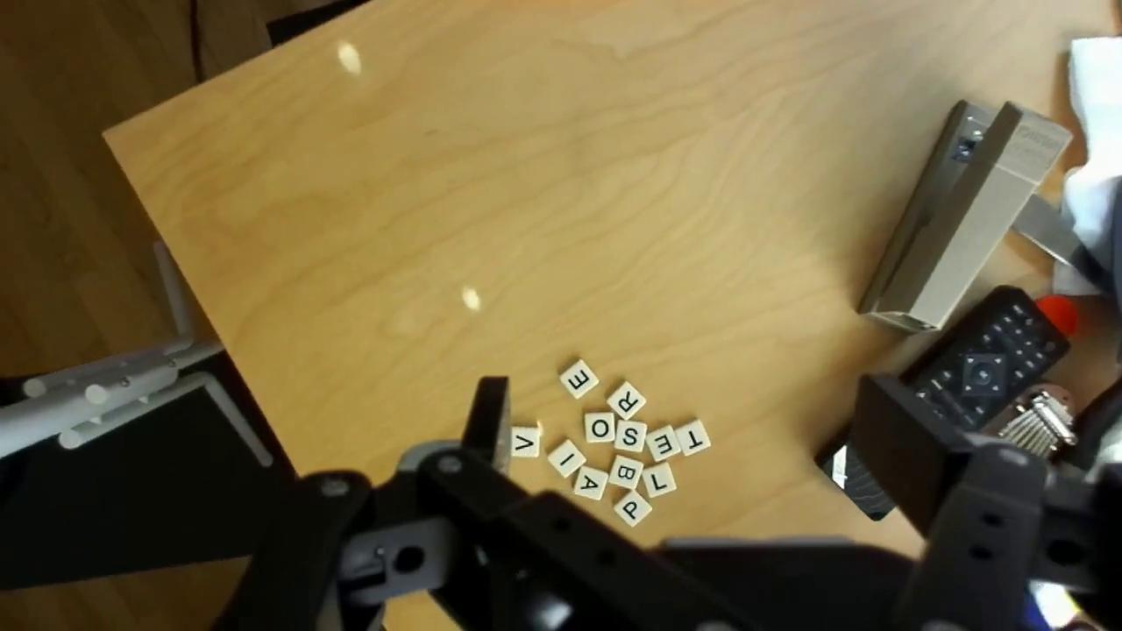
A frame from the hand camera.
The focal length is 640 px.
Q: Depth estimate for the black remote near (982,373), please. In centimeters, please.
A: Around 38.4 cm
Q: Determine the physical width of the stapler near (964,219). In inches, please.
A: Around 2.3 in
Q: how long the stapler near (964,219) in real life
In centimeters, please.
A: Around 13.5 cm
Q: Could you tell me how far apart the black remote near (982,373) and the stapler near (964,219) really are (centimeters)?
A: Around 10.0 cm
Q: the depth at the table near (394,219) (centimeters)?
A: Around 39.0 cm
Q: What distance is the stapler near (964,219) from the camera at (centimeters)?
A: Around 34.6 cm
